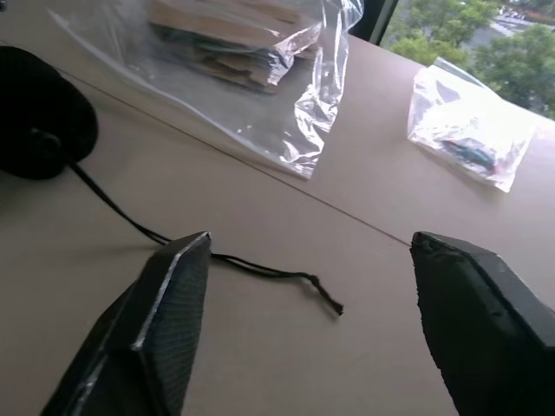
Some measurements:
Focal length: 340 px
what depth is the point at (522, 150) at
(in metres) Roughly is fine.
0.43 metres
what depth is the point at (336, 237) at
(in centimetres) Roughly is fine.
27 centimetres
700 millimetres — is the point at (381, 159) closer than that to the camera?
yes
